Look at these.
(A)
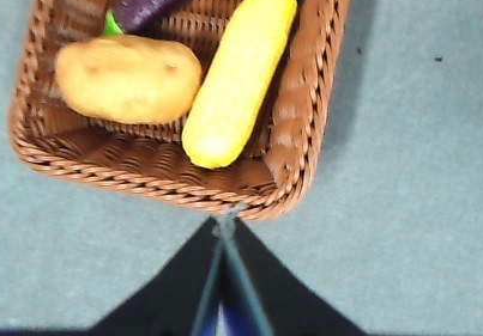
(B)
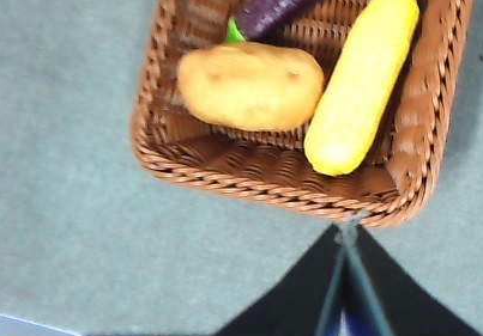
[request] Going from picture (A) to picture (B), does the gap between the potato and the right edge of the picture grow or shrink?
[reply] shrink
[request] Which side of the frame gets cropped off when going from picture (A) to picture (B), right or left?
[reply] right
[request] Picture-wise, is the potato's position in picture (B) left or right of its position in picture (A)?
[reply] right
